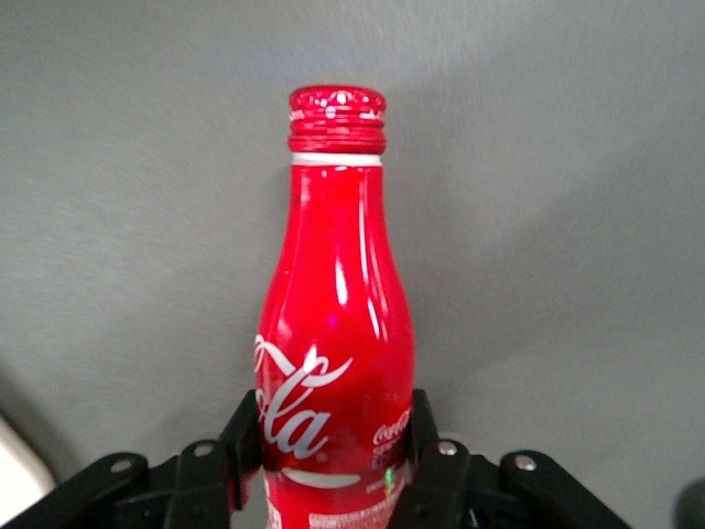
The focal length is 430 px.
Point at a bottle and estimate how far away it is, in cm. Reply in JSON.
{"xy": [334, 342], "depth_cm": 10.6}
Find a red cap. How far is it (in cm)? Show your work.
Location: (336, 118)
Opposite edges: (289, 117), (384, 120)
Apparent span = sqrt((384 - 289)**2 + (120 - 117)**2) = 95 px
Real span ~ 2.5 cm
Depth = focal length * real span / apparent span = 430 * 2.5 / 95 = 11.3 cm
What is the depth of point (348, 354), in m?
0.107
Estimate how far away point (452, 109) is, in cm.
17.4
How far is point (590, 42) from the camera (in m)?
0.172
